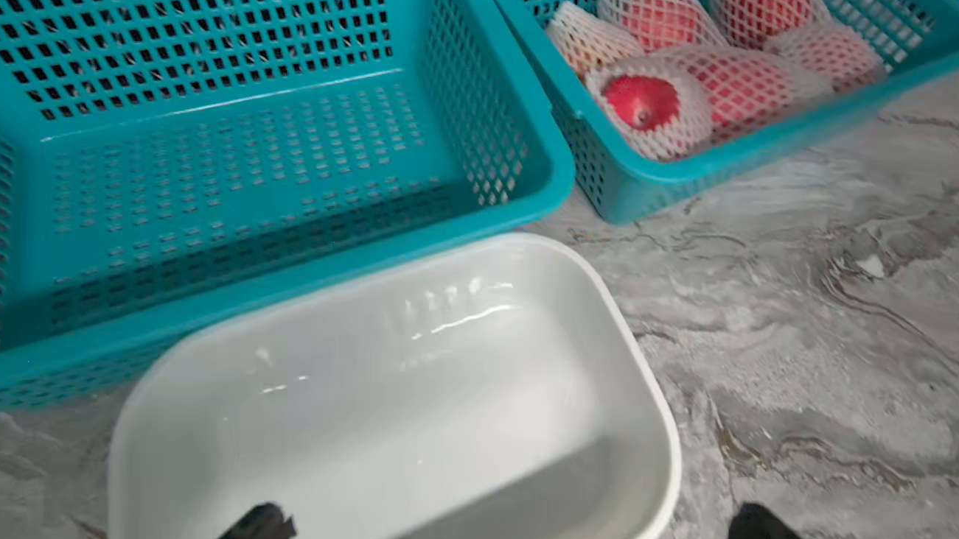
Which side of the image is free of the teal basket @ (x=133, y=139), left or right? Right
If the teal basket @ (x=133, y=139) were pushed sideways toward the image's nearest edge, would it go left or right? Left
